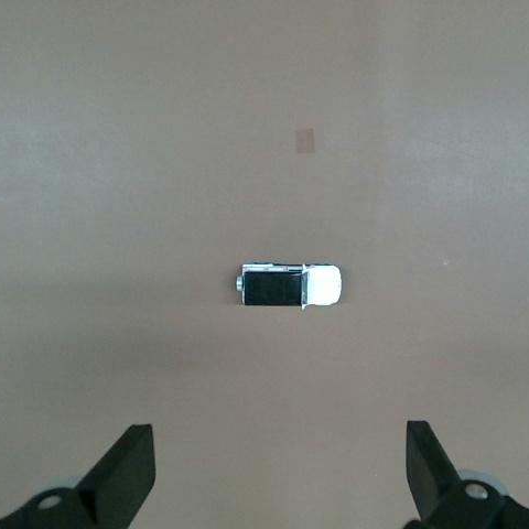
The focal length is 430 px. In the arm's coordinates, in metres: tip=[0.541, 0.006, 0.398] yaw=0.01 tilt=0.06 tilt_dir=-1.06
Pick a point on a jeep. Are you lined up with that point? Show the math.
Jeep: pixel (290, 287)
Spot straight below the gripper: (292, 278)
Error right in the picture ≈ -0.003 m
Error up in the picture ≈ -0.010 m
Picture right, in the arm's axes = (cos(yaw), sin(yaw)) = (cos(0.01), sin(0.01)) = (1.000, 0.010)
Picture up, in the arm's axes = (-sin(yaw), cos(yaw)) = (-0.010, 1.000)
Move = error right × picture right + error up × picture up = -0.003 × (1.000, 0.010) + (-0.010) × (-0.010, 1.000) = (-0.003, -0.010) m
Target = tip + move = (0.541, 0.006) + (-0.003, -0.010) = (0.538, -0.004) m
Distance to move = √((-0.003)² + (-0.010)²) = 0.010 m
Lined up (within 0.02 m)? 0.010 < 0.02, so yes
